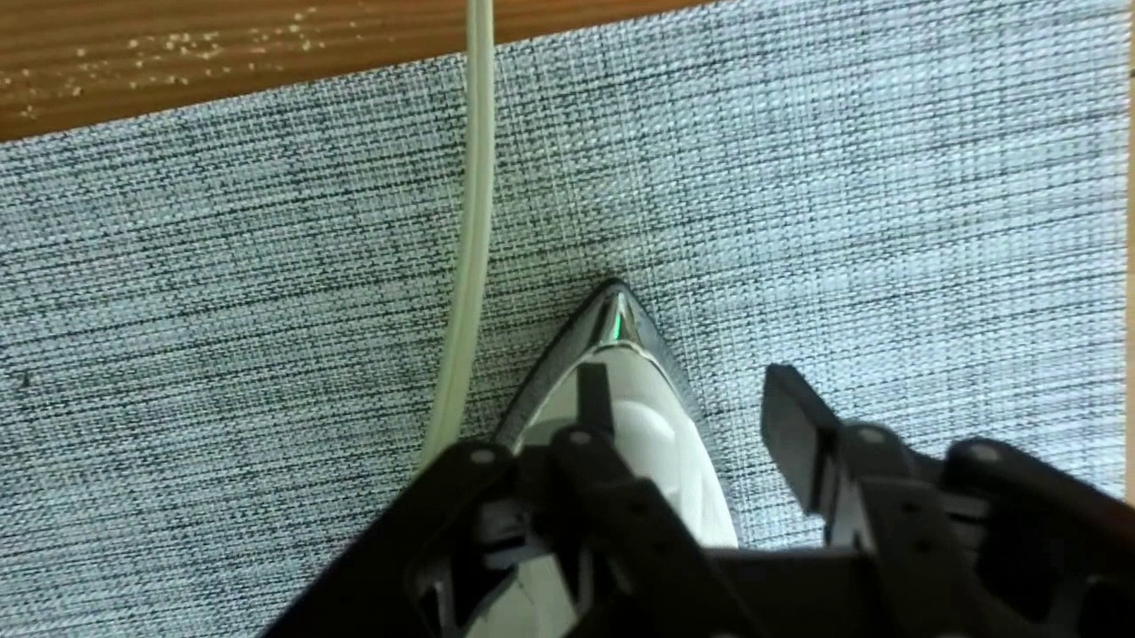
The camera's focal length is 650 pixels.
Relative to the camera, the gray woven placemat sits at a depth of 22.5 centimeters.
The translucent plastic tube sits 22.5 centimeters from the camera.
